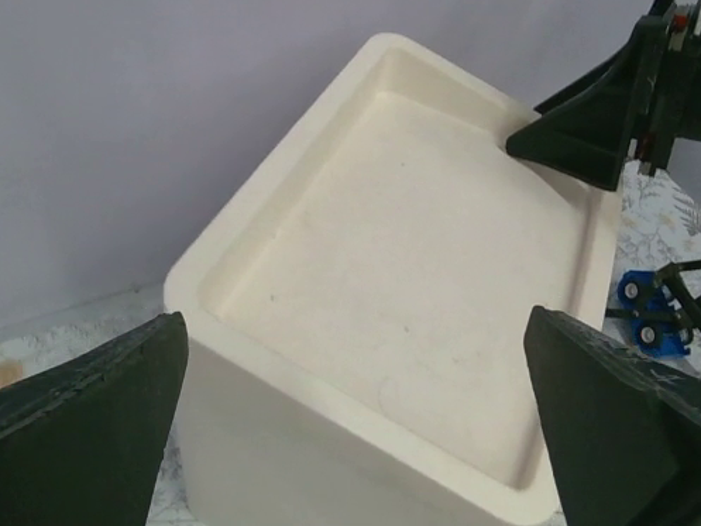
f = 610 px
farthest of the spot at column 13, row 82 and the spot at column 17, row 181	the spot at column 17, row 181
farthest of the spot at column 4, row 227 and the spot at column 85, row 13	the spot at column 4, row 227
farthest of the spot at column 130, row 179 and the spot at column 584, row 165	the spot at column 130, row 179
